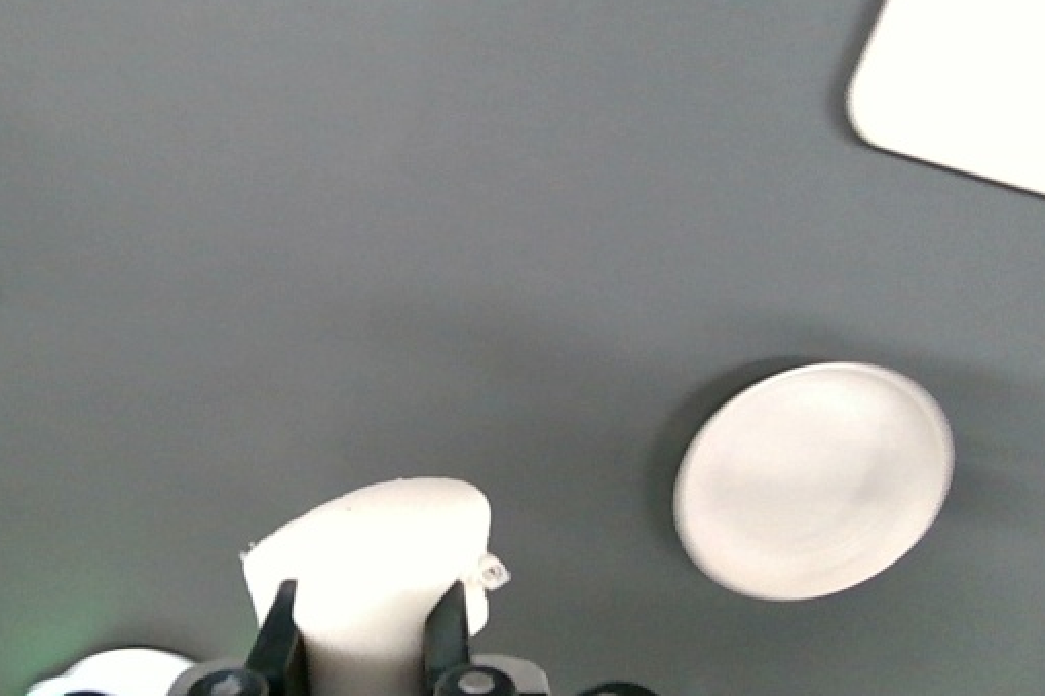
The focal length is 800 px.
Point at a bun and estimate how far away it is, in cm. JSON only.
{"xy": [368, 577], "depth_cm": 14.5}
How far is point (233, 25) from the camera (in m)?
0.492
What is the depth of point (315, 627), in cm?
13.9
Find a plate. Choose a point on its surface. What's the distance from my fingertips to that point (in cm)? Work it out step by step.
Where the fingertips would meet: at (373, 660), depth ≈ 16.4 cm
Plate: at (816, 477), depth ≈ 60.6 cm
Ahead = object depth − fingertip depth = 60.6 − 16.4 = 44.2 cm
Right of the fingertips ≈ 31.1 cm
Down from the fingertips ≈ 2.8 cm
Total distance = √(ahead² + right² + down²) = √(44.2² + 31.1² + 2.8²) = 54.1 cm
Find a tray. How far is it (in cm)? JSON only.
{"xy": [974, 35], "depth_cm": 49.1}
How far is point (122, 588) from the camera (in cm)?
64.6
